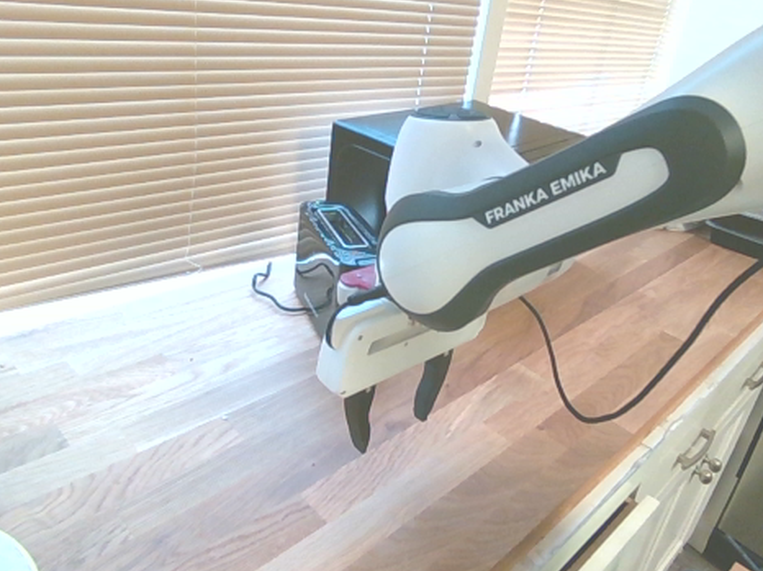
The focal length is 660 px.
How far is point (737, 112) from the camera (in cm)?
34.3
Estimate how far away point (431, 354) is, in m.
0.656
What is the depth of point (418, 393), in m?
0.718
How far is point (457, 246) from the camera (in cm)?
42.3
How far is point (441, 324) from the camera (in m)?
0.455
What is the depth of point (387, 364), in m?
0.611
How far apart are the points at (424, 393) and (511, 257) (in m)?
0.343
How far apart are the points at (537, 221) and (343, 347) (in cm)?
24.1
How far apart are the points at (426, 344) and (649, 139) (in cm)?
35.0
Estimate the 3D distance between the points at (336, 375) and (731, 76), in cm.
38.6
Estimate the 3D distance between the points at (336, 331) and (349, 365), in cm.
3.4
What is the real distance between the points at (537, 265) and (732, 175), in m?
0.120
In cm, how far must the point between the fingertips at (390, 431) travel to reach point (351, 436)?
5.0
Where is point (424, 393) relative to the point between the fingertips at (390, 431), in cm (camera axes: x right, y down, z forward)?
3.6, -3.8, 1.1
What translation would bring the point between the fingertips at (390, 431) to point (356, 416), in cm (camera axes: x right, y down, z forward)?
-3.0, -3.0, -5.7
